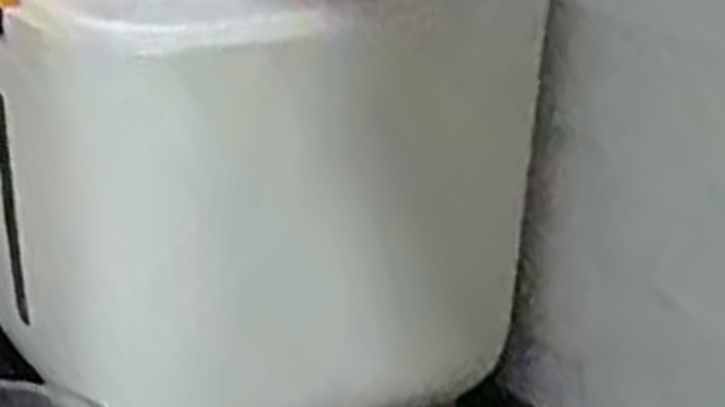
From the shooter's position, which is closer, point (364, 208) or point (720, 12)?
point (720, 12)

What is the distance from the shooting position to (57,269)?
2.510ft

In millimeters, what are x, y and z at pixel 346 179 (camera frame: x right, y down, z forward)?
(-8, -13, 787)

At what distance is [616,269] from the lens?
0.776 metres

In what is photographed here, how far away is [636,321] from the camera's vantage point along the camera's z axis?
0.772 m

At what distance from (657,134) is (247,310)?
0.223 meters

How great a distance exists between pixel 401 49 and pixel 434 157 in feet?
0.198

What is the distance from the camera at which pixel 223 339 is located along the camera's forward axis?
780 millimetres

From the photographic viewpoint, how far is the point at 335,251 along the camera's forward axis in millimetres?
793

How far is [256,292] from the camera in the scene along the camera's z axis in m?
0.782

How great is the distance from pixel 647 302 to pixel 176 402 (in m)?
0.243

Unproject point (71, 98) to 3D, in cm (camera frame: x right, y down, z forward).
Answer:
(-13.9, -5.0, 72.3)

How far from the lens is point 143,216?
2.470 feet

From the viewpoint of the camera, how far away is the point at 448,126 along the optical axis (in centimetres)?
79.3

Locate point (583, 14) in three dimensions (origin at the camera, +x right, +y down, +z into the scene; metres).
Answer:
(0.106, -0.091, 0.750)

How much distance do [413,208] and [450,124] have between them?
4.8 centimetres

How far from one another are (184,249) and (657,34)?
25.2 cm

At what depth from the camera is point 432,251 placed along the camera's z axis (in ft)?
2.640
